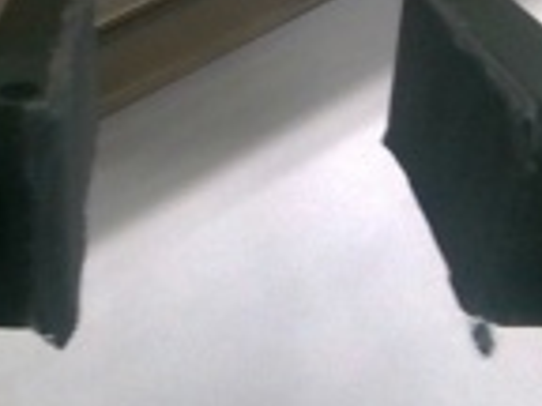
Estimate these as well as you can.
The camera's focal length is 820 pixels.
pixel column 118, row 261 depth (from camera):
6.3 in
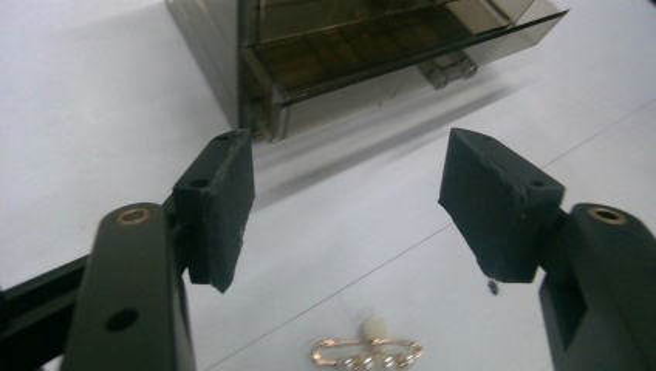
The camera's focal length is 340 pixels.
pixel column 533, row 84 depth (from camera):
11.6 in
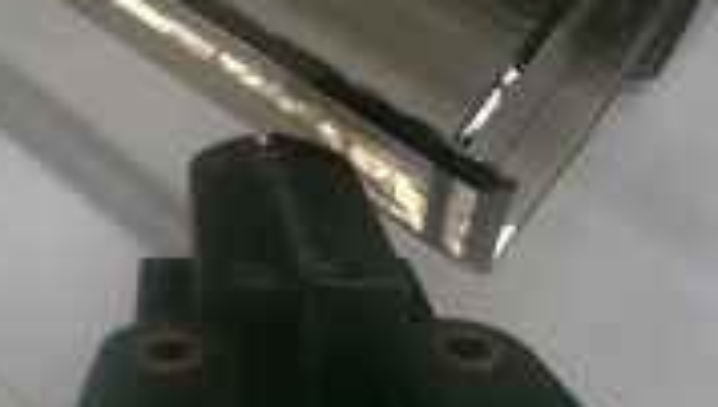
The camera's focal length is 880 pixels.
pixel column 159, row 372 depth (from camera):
2.6 in
